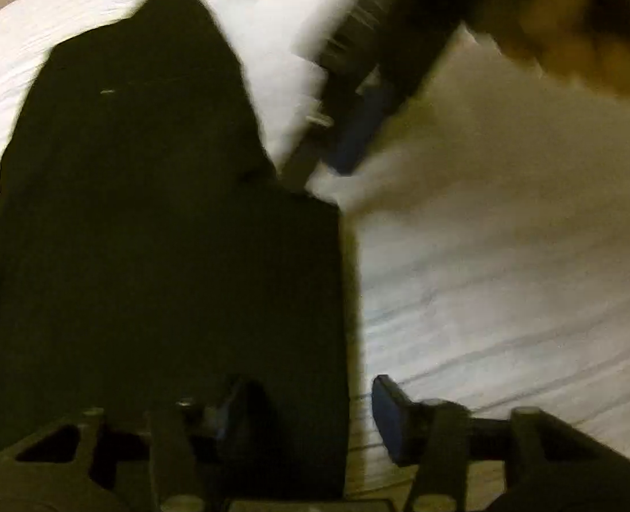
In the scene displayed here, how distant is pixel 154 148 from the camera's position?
19.7cm

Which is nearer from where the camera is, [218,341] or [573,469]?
[573,469]

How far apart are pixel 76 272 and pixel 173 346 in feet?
0.212

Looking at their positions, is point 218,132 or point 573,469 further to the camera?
point 218,132

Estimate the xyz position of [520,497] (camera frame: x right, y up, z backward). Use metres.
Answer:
(0.034, -0.038, -0.056)

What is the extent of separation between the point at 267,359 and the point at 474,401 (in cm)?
7.9

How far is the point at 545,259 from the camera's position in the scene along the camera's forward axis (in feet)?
0.535

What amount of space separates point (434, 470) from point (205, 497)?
0.041 metres

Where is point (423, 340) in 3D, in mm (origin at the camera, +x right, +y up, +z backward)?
(41, -31, -156)

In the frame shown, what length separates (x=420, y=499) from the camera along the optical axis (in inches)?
2.34

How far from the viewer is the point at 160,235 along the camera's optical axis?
0.178 metres

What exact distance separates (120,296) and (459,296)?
13.8 centimetres

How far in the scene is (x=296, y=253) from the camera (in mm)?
171

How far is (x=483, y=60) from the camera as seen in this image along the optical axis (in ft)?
0.711

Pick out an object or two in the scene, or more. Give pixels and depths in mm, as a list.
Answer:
- black garment (158,236): 178 mm
- white bedspread (520,287): 160 mm

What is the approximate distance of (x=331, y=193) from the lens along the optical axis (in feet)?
0.604

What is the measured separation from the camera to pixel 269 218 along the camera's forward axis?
17.8cm

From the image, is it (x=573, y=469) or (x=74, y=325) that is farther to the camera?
(x=74, y=325)
